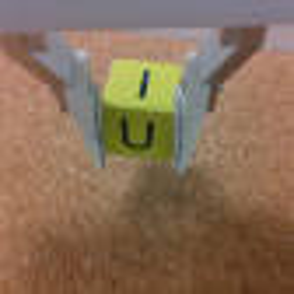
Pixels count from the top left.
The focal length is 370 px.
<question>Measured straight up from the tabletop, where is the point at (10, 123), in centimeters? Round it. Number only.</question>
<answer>0</answer>
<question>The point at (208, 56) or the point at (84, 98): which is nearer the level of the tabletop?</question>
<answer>point at (84, 98)</answer>
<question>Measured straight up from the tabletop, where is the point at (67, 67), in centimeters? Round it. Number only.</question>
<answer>9</answer>
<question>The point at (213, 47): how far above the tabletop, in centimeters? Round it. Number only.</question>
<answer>10</answer>
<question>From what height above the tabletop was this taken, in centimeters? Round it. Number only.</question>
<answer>17</answer>
